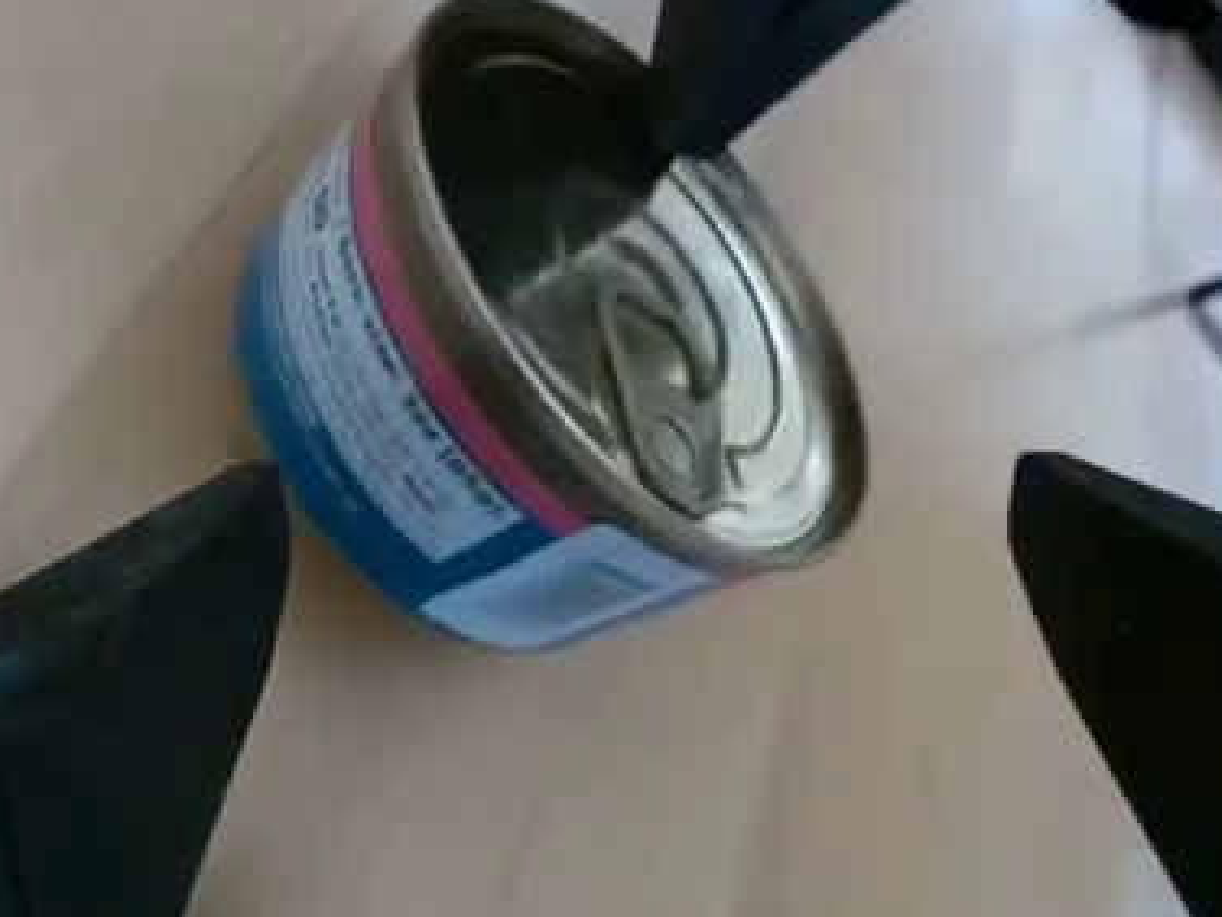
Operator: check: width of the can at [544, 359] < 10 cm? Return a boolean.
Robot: True
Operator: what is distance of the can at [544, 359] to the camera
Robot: About 13.0 cm from the camera.
